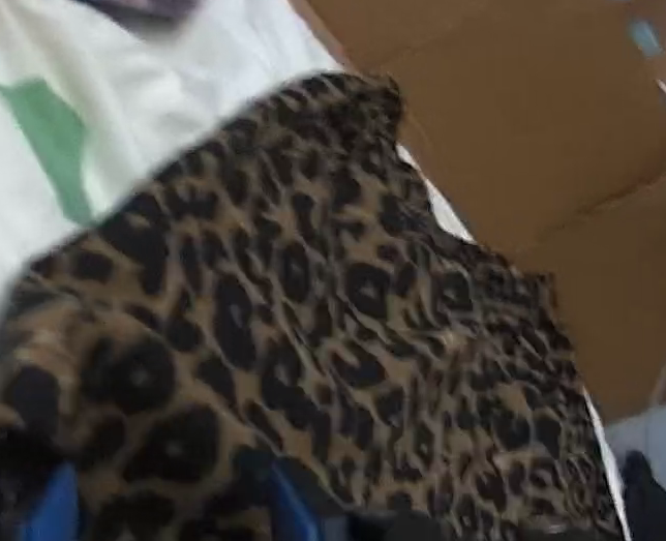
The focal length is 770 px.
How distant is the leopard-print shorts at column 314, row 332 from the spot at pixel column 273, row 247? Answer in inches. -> Looks like 1.6 inches.
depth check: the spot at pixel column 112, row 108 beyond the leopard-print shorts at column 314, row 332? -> no
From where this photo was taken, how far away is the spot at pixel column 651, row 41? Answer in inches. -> Its depth is about 26.6 inches.
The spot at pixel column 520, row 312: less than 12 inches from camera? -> no
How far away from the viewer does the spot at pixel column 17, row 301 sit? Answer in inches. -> The spot at pixel column 17, row 301 sits about 7.2 inches away.
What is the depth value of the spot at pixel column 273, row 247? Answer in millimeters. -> 299 millimeters, roughly.
